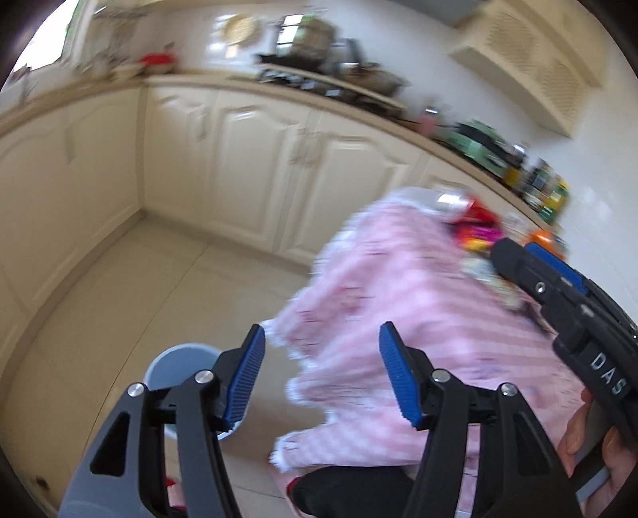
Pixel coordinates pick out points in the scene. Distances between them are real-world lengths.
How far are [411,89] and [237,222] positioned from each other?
1144mm

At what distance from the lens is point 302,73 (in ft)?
2.378

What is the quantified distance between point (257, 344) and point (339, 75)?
3.435 ft

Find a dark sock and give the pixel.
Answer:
(351, 490)

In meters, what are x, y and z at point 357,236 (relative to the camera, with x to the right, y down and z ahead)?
(0.048, -0.041, 0.326)

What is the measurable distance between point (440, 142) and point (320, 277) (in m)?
1.170

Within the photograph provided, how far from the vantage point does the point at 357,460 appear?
20.9 cm

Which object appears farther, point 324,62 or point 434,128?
point 434,128

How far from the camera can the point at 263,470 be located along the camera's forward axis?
52.6cm

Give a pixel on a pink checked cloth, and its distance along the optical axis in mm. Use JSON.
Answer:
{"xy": [398, 287], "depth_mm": 220}

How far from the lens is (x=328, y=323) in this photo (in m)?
0.347

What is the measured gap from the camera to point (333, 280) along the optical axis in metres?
0.316

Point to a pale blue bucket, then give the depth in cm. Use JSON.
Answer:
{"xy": [175, 358], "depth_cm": 49.9}

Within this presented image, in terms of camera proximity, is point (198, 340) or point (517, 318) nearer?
point (517, 318)

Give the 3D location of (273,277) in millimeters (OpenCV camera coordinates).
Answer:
(-222, 47, 1142)

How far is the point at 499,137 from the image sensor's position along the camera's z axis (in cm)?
73.9

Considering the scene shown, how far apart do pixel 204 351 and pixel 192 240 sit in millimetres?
807

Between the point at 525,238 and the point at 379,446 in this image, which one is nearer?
the point at 379,446

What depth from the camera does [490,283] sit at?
0.750ft

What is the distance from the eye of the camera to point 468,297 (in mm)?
209
